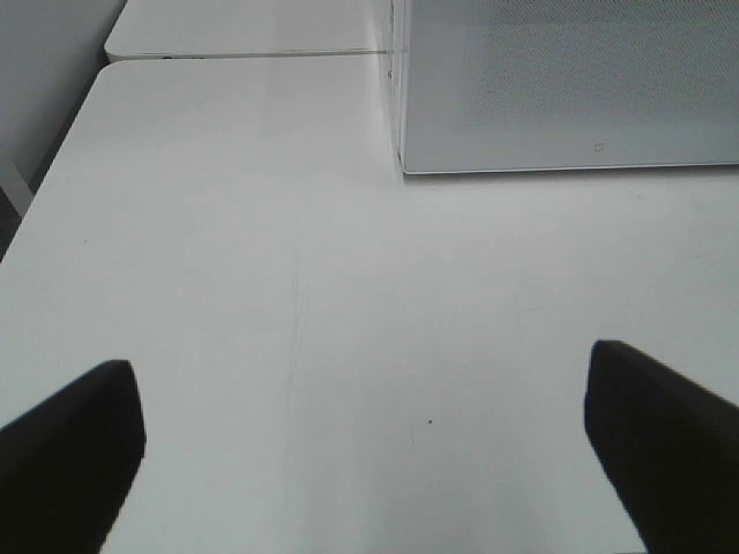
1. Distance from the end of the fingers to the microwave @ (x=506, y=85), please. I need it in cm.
39.8 cm
